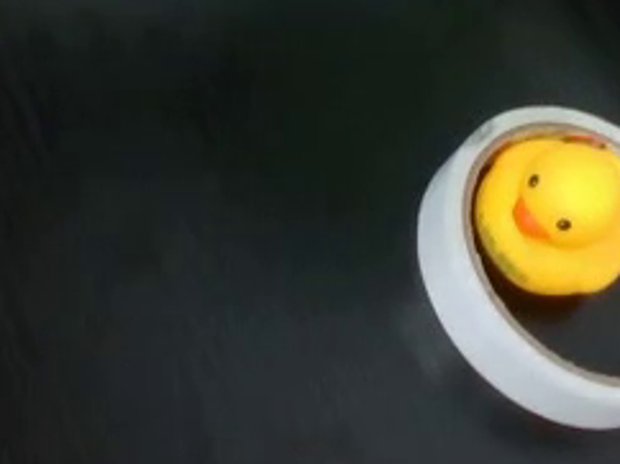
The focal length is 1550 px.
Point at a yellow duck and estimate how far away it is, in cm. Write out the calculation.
Location: (554, 206)
Edge pixels: (557, 139), (557, 293)
Span in the image = 293 - 139 = 154 px
Real span: about 4.4 cm
Depth = focal length * real span / span in the image = 1550 * 4.4 / 154 = 44.3 cm
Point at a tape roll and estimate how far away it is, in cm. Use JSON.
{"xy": [572, 396], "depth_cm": 42.8}
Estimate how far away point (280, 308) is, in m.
0.420
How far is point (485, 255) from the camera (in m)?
0.448
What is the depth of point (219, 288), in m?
0.416
